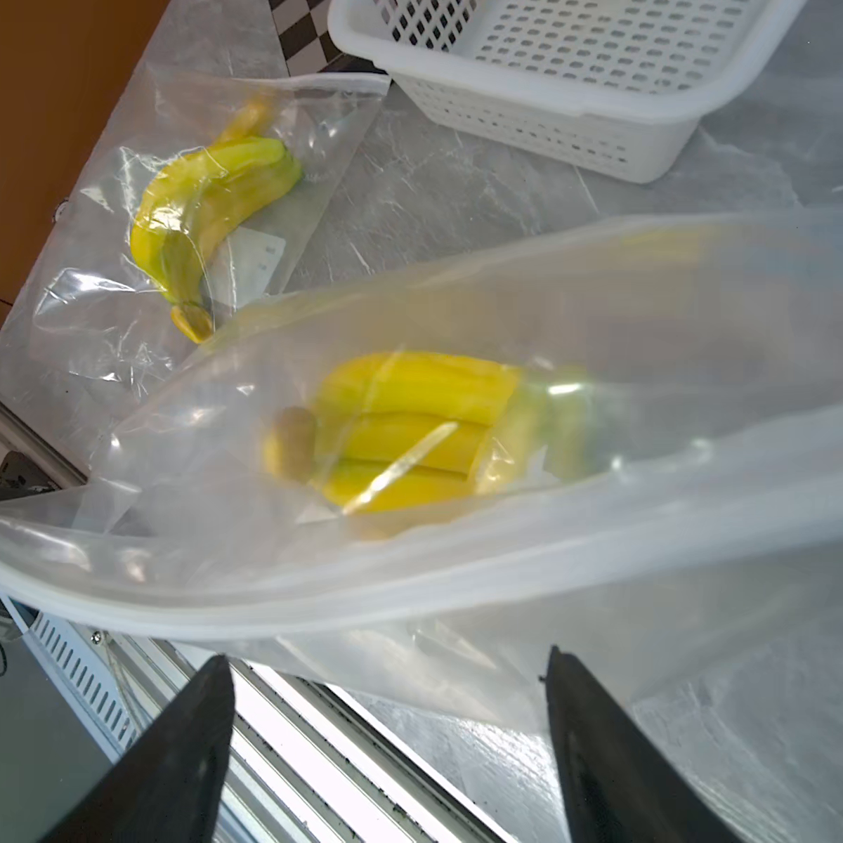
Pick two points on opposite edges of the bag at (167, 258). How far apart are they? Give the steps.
True size ~ 33.9 cm
Endpoints: (103, 379), (262, 80)
Size in pixels = sqrt((262 - 103)**2 + (379 - 80)**2) = 339 px
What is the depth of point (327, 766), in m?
0.311
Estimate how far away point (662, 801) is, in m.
0.061
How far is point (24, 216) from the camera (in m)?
0.614
